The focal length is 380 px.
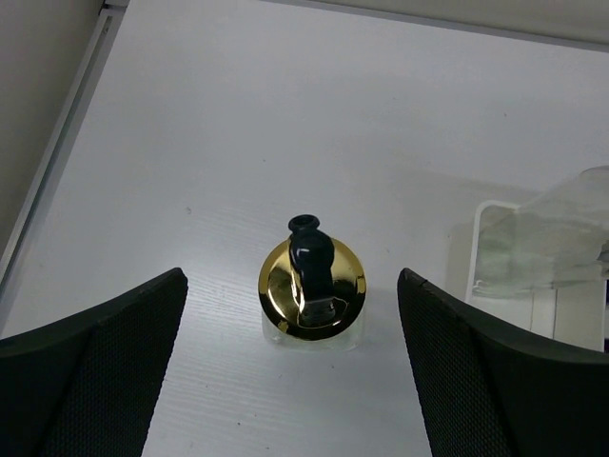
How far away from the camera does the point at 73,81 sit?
0.462 m

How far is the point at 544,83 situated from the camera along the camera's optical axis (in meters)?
0.424

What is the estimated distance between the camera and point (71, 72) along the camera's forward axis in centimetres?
48.2

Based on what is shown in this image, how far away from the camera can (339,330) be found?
0.380 feet

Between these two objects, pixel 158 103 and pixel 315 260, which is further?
pixel 158 103

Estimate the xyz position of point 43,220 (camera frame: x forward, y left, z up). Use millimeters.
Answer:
(408, 288, 13)

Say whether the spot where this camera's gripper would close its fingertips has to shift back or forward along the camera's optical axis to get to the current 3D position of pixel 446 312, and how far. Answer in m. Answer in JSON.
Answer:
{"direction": "back", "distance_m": 0.052}

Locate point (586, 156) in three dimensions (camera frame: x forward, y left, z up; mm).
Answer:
(401, -306, 82)

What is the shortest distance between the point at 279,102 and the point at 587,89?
1.152 ft

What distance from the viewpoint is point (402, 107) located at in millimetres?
423

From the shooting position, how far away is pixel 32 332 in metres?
0.086

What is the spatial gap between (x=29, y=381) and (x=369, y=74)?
0.442m

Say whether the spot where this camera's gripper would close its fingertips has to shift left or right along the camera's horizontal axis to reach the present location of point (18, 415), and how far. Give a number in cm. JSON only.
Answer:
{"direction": "left", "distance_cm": 4.3}

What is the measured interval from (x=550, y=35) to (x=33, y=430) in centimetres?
58.5

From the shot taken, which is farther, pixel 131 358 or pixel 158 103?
pixel 158 103

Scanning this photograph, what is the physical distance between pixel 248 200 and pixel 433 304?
31.5 centimetres

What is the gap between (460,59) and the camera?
1.427 feet

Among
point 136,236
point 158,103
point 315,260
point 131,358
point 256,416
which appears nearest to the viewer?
point 315,260

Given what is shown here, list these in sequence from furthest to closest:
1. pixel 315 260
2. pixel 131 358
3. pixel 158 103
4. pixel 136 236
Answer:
pixel 158 103 → pixel 136 236 → pixel 131 358 → pixel 315 260

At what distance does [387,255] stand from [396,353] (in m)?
0.096

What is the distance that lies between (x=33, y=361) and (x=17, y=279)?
41.5 centimetres

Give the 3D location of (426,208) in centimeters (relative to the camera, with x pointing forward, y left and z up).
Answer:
(39.3, -12.9, 2.5)

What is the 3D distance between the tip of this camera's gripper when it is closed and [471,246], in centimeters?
19.9

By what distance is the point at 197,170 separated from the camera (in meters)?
0.412

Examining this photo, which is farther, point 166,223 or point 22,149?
point 22,149

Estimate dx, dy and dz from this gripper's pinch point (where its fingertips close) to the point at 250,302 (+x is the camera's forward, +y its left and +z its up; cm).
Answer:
(22.7, 4.8, -5.4)

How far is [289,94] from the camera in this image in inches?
16.97
